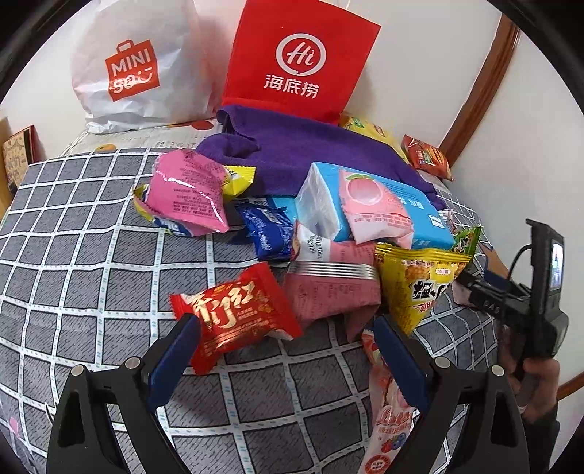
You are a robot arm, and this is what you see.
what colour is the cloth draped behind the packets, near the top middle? it's purple.
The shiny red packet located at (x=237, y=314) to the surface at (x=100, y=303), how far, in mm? 104
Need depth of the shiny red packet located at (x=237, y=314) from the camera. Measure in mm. 120
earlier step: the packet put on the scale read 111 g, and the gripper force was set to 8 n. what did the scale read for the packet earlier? the scale read 111 g.
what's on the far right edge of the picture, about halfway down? a black robotic gripper or arm
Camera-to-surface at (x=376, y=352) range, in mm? 136
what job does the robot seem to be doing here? it looks like it's picking up or sorting wrapped packets on a table.
